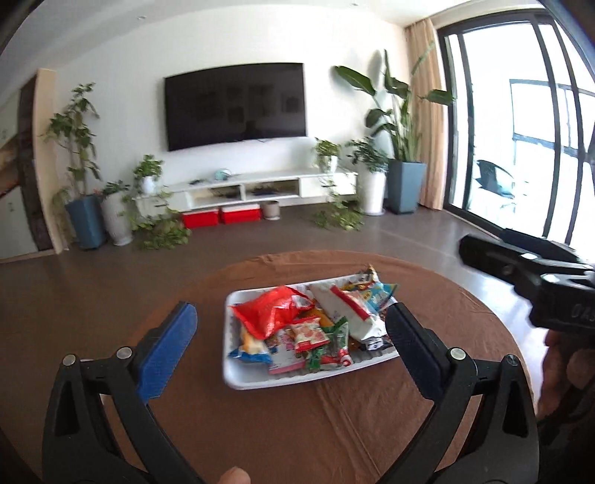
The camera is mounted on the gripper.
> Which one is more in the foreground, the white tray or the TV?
The white tray.
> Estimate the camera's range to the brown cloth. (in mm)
197 mm.
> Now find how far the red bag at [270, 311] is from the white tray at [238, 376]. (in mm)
107 mm.
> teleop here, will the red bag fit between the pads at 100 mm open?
Yes.
